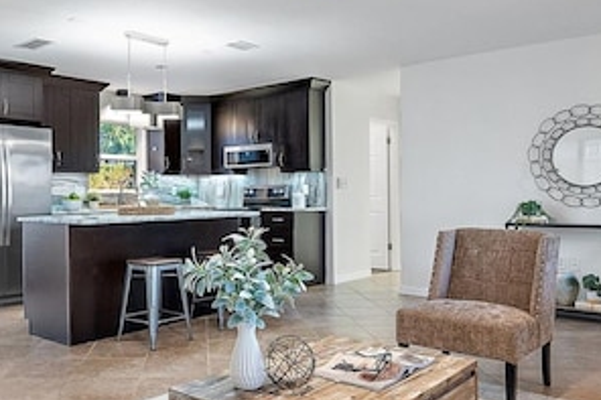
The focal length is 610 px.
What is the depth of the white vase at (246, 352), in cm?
210.4
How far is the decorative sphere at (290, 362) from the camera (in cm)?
218.6
